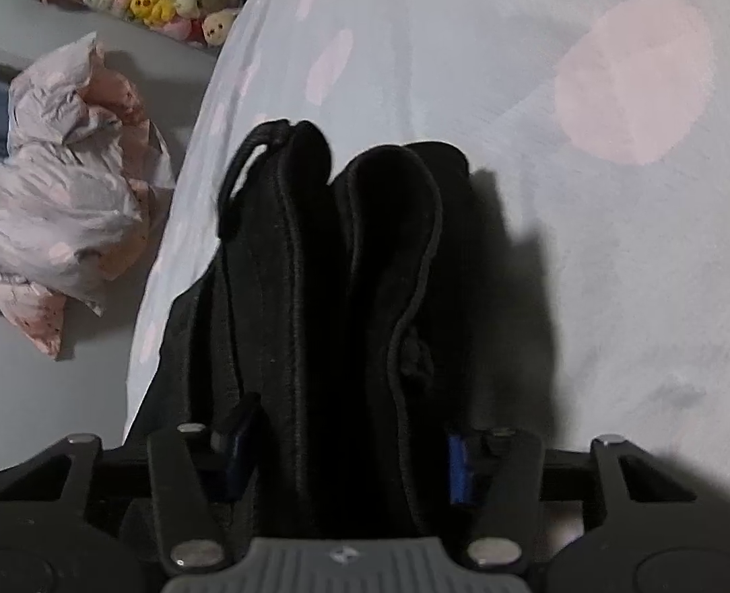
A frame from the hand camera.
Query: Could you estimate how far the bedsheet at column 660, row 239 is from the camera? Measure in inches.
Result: 4.9 in.
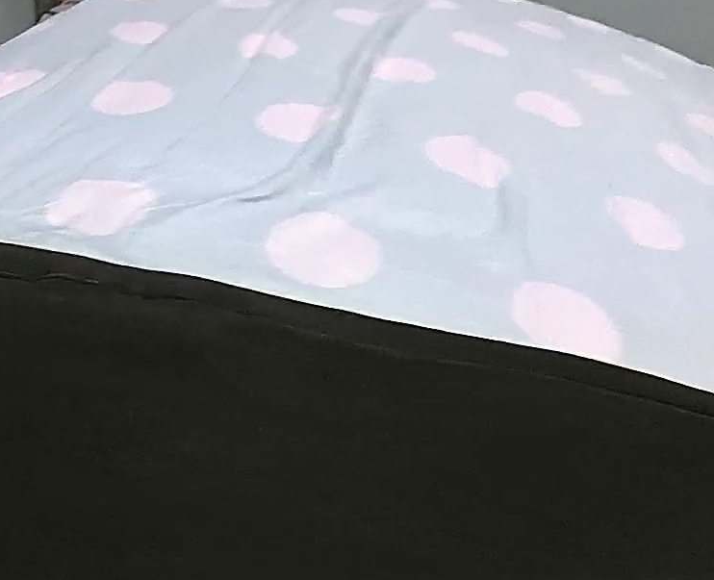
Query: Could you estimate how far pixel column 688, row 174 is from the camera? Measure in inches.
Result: 25.0 in.
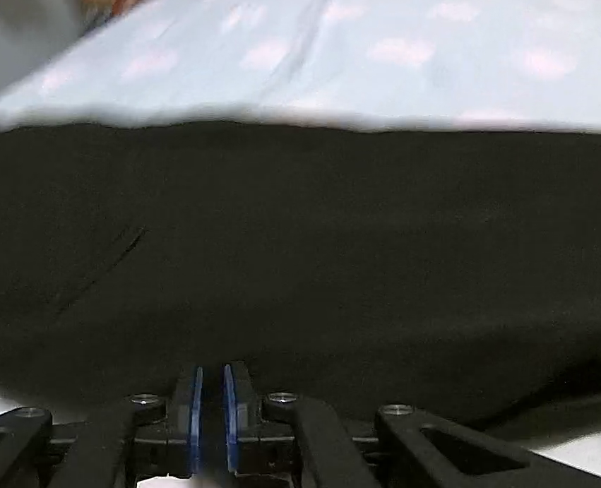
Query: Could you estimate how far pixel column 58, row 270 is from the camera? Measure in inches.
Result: 10.5 in.
